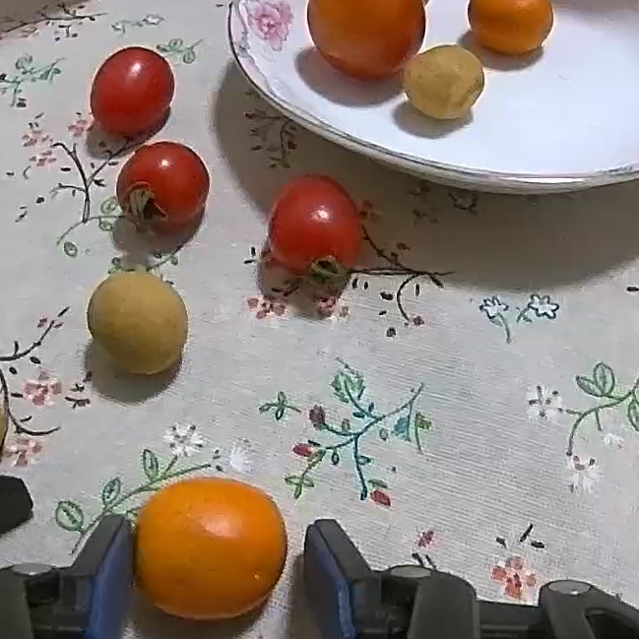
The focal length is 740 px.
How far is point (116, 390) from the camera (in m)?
0.203
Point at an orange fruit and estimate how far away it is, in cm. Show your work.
Location: (208, 546)
Edges: (211, 477), (211, 622)
Size in the image = 622 - 477 = 145 px
Real size ≈ 2.8 cm
Distance = focal length * real size / size in the image = 740 * 2.8 / 145 = 14.3 cm
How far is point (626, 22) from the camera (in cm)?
23.4
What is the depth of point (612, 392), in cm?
17.4
